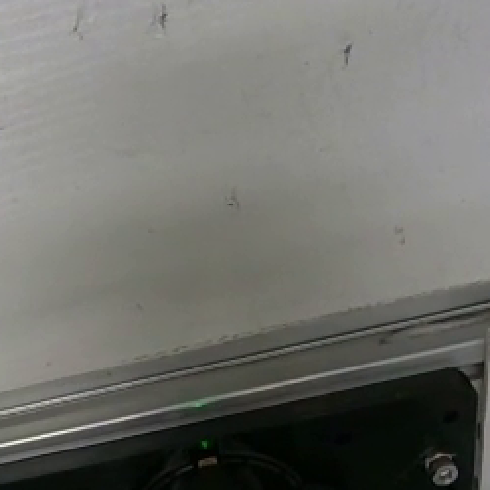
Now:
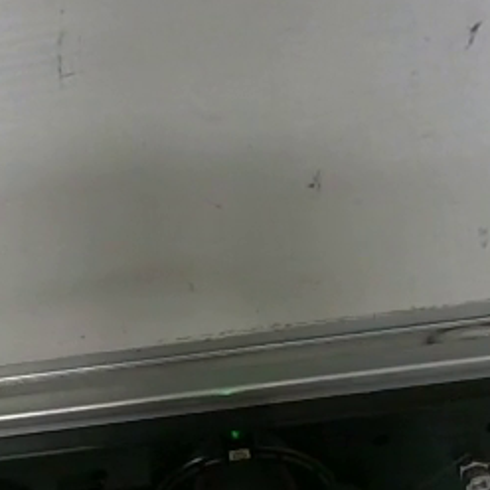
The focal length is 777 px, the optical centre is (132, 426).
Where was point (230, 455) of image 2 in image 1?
[198, 463]
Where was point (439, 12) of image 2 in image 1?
[312, 40]
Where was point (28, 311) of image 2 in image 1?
out of view
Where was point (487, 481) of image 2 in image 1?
[452, 471]
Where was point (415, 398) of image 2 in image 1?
[371, 396]
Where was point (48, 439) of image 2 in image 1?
[32, 464]
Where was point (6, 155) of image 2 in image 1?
out of view
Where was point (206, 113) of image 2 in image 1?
[124, 149]
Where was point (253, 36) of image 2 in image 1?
[154, 79]
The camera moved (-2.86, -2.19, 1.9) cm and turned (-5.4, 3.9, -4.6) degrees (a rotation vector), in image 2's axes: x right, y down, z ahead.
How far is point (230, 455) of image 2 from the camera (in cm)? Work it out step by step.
Match in image 1: (198, 463)
Lens distortion: small
With the camera's turn undone = (198, 463) rotated by (5.4, -3.9, 4.6) degrees = (145, 393)
Parallax in x = 145 - 230 = -85 px
Pixels from centre = 145 - 132 = 13 px
Depth = (focal length · move right - pixels from centre · move ahead) / parallax = (777 · (-2.86) - 13 · 1.9) / (-85) = (-2222.22 - 24.7) / (-85) = -2246.92 / (-85) = 26.4 cm
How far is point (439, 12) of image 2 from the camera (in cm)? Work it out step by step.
Match in image 1: (312, 40)
Lens distortion: too large to triangulate
Estimated depth ≈ 18.1 cm
